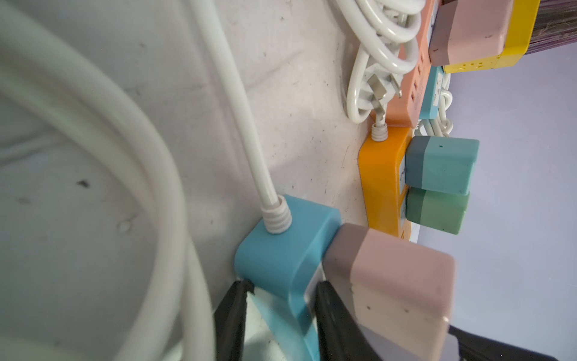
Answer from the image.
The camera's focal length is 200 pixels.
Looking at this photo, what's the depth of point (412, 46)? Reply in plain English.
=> Point (412, 46) is at a depth of 12.9 cm.
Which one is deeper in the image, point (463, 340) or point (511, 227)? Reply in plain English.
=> Checking point (511, 227) against point (463, 340), the farther from the camera turns out to be point (511, 227).
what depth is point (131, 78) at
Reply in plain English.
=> The scene depth at point (131, 78) is 5.8 cm.
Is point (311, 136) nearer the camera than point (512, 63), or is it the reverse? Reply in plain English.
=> Of point (311, 136) and point (512, 63), the lower depth value goes to point (311, 136).
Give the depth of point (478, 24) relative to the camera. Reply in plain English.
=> The distance from the camera to point (478, 24) is 15.5 cm.
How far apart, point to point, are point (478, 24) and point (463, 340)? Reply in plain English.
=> From point (478, 24) to point (463, 340) it is 21.0 cm.
